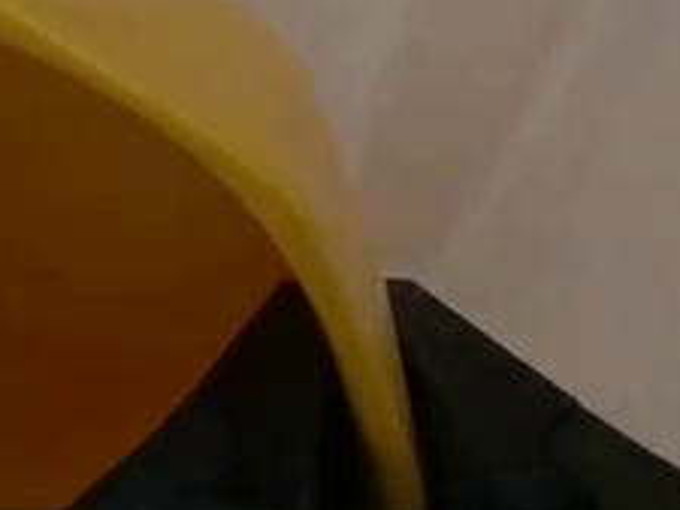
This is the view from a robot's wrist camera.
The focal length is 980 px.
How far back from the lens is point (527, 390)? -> From where the picture was taken, point (527, 390) is about 8.0 cm away.
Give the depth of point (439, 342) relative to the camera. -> From where the picture was taken, point (439, 342) is about 8.9 cm away.
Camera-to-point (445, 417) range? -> The depth at point (445, 417) is 7.6 cm.
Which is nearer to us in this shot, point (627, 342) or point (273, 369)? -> Looking at point (627, 342) and point (273, 369), the camera sits closer to point (273, 369).
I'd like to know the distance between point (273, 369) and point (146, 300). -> distance from point (273, 369) to point (146, 300) is roughly 7.3 cm
